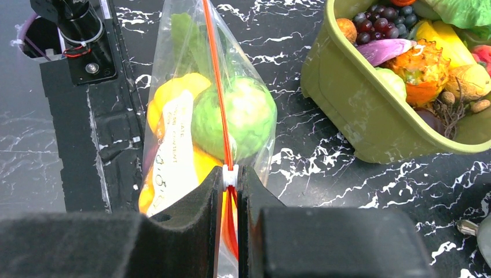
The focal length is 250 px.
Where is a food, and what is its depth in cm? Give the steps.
Pixel: (420, 66)
Endpoints: (407, 51), (437, 95)
Size in pixels = sqrt((437 - 407)^2 + (95 - 51)^2) = 53 px
Physical size ≈ 8.4 cm
Depth = focal length * physical size / size in pixels = 250 * 8.4 / 53 = 39.6 cm
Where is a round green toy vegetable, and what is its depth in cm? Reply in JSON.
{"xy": [248, 98], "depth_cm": 18.7}
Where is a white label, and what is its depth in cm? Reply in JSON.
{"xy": [174, 176], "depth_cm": 17.6}
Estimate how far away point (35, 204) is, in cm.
34.5
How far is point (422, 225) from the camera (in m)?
0.425
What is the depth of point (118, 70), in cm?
42.6
